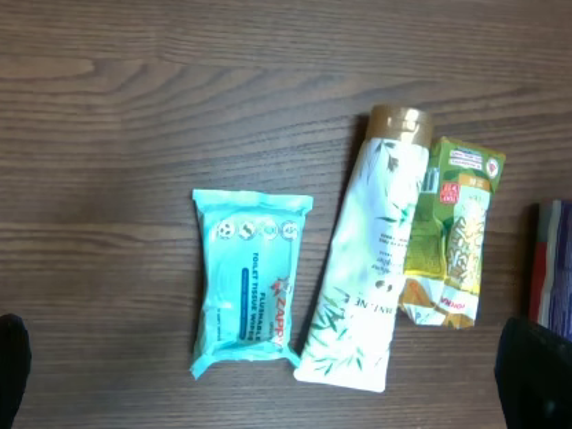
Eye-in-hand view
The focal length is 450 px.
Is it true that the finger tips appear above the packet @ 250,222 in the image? No.
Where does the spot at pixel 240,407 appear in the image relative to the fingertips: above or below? The spot at pixel 240,407 appears below the fingertips in the image.
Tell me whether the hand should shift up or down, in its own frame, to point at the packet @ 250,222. Move down.
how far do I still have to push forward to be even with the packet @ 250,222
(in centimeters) The packet @ 250,222 is 20 cm ahead.
